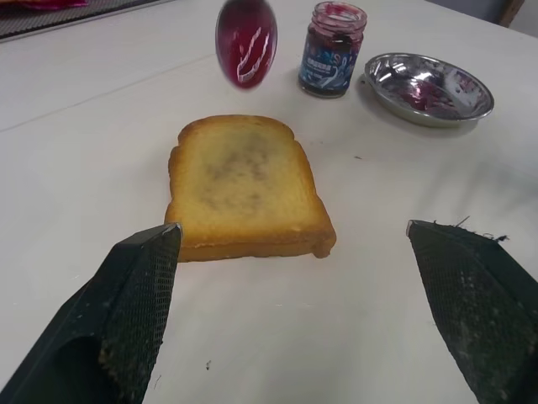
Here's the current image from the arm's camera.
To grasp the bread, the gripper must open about 9.8 centimeters.
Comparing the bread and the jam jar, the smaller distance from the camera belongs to the bread.
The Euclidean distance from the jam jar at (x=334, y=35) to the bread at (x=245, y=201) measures 19.4 centimeters.
